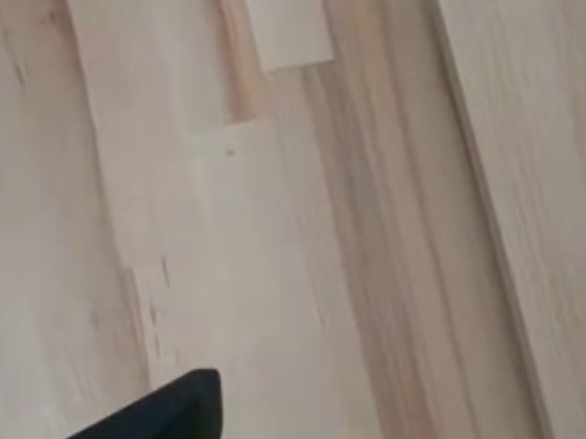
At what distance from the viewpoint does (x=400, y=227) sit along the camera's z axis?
14.79 inches

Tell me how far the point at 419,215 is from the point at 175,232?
0.131 meters

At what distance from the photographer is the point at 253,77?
1.280ft

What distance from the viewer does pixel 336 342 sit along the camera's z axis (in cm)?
36.0

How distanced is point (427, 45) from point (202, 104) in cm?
13.3

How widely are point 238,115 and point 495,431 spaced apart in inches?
8.68

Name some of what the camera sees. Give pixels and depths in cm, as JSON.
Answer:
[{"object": "shelf", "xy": [550, 208], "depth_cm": 33.7}]

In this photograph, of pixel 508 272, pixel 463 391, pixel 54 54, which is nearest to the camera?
pixel 508 272

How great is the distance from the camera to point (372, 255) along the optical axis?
0.372 meters

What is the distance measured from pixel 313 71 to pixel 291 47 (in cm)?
1.8

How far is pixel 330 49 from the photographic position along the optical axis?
0.396 metres

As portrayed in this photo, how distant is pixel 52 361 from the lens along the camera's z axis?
351 millimetres

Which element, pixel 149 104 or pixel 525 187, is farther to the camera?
pixel 149 104

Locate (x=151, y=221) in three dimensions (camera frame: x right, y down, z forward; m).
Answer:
(-0.072, 0.002, 0.369)

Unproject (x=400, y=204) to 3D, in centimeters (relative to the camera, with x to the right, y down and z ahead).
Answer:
(6.0, -0.8, 37.9)

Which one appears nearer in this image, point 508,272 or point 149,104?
point 508,272

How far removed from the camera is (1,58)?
0.384 metres

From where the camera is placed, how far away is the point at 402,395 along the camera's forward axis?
35.6 centimetres
